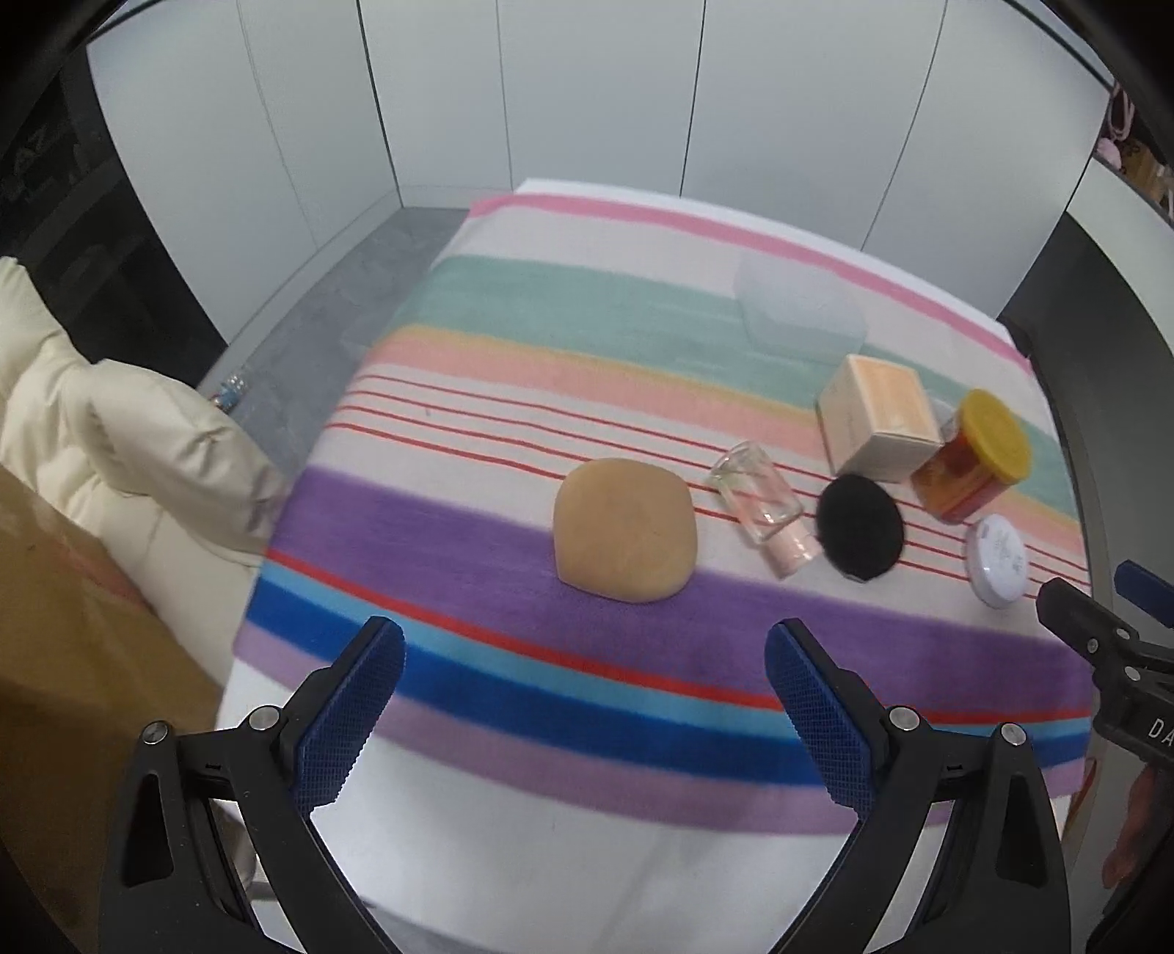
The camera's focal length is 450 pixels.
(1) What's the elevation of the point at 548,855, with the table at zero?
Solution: 0 millimetres
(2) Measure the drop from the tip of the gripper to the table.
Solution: 55 millimetres
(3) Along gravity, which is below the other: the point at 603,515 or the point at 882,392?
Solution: The point at 603,515
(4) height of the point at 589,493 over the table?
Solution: 16 millimetres
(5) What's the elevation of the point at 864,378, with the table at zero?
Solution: 44 millimetres
